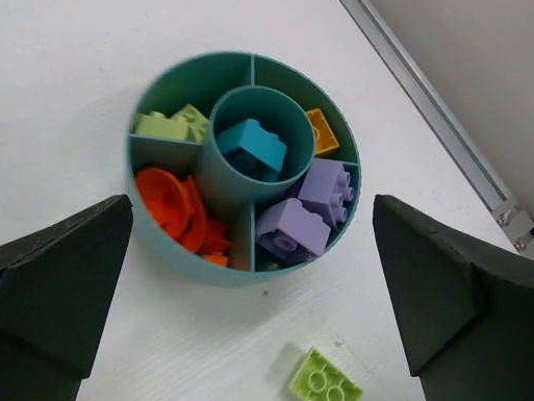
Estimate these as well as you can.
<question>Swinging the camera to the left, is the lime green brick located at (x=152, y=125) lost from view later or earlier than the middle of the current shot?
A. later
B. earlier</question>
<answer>A.</answer>
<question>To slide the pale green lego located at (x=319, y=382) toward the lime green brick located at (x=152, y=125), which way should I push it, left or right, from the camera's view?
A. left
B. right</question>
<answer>A.</answer>
